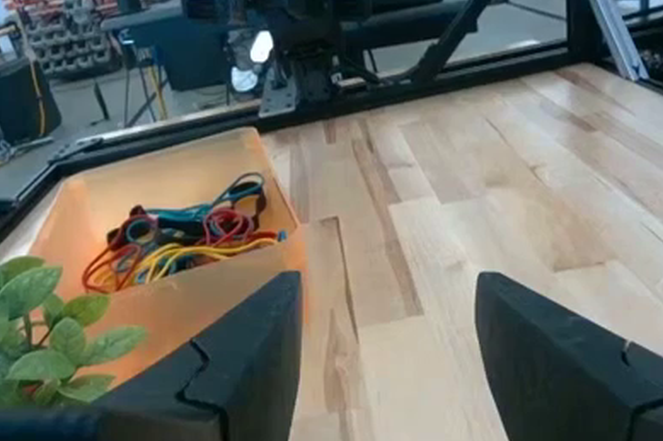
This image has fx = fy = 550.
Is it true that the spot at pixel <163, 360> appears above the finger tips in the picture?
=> No.
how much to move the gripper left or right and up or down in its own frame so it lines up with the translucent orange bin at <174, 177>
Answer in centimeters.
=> Move 14.5 centimeters to the left and 8.1 centimeters down.
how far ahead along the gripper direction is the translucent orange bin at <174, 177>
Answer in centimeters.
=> Roughly 32.8 centimeters.
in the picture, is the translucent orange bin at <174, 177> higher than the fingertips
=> Yes.
